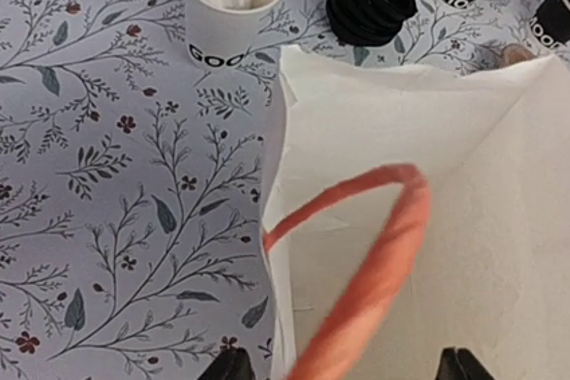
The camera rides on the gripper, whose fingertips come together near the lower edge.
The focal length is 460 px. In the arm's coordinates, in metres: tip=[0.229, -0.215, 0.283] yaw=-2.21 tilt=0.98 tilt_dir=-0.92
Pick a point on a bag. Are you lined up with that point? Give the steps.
Bag: at (567, 365)
Spot straight below the gripper: (212, 354)
Gap right in the image ≈ 0.105 m
Gap up in the image ≈ -0.007 m
Image right, in the arm's axes = (cos(yaw), sin(yaw)) = (cos(-2.21), sin(-2.21)) = (-0.597, -0.803)
Image up, in the arm's axes = (-sin(yaw), cos(yaw)) = (0.803, -0.597)
Move = gap right × image right + gap up × image up = 0.105 × (-0.597, -0.803) + (-0.007) × (0.803, -0.597) = (-0.068, -0.080) m
Target = tip + move = (0.229, -0.215) + (-0.068, -0.080) = (0.161, -0.295) m
Distance to move = √((-0.068)² + (-0.080)²) = 0.105 m
Lined up (within 0.02 m)? 0.105 ≥ 0.02, so no
